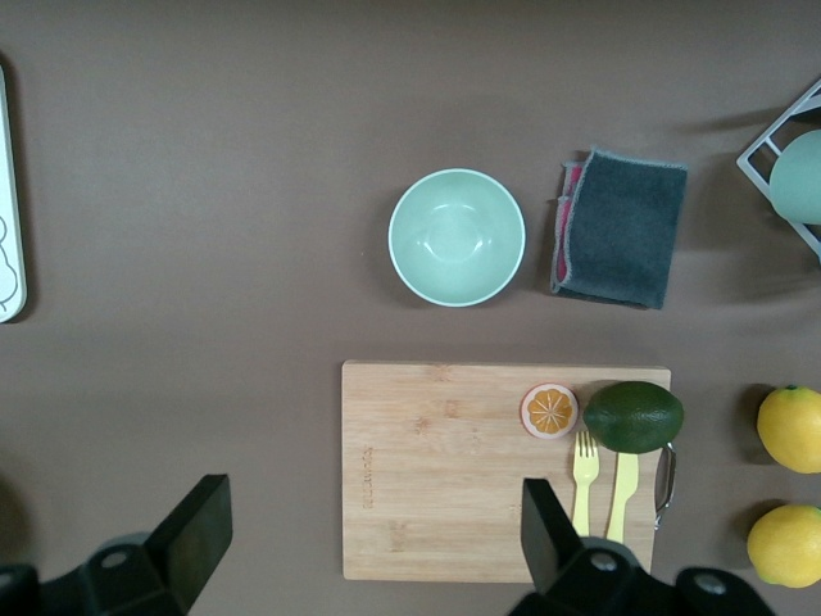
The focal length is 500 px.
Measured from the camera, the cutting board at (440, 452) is 50.5 centimeters away.
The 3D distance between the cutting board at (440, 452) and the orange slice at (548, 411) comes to 11.6 centimeters.
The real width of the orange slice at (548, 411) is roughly 5.8 centimeters.
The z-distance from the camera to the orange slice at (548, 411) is 49.4 centimeters.
